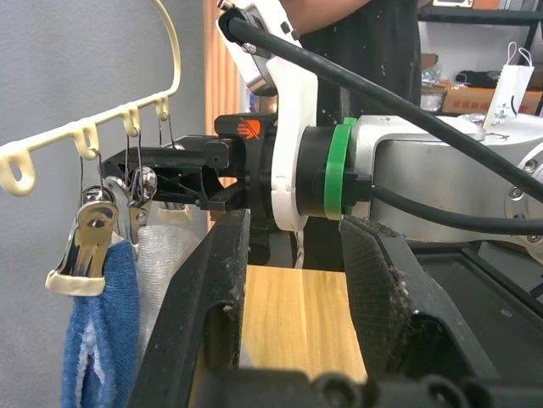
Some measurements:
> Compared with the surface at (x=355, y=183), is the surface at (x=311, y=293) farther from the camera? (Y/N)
Y.
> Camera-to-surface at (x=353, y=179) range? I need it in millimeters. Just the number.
144
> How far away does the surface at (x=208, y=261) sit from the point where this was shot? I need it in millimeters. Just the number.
73
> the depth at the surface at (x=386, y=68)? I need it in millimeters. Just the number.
703
